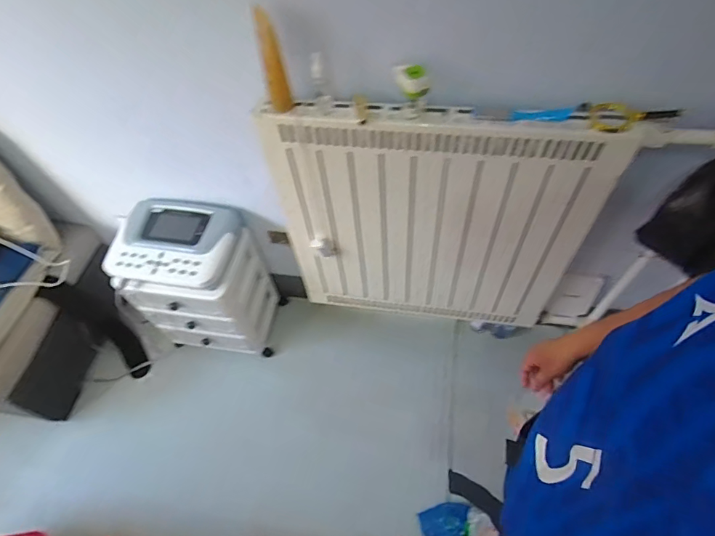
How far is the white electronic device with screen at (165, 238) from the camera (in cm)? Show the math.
Endpoints: (116, 235), (233, 249)
Real size ≈ 34.0 cm
Size in the image = √((233 - 116)² + (249 - 235)²) = 118 px
Focal length ≈ 430 px
Depth = focal length × real size / size in the image = 430 × 34.0 / 118 = 123.9 cm
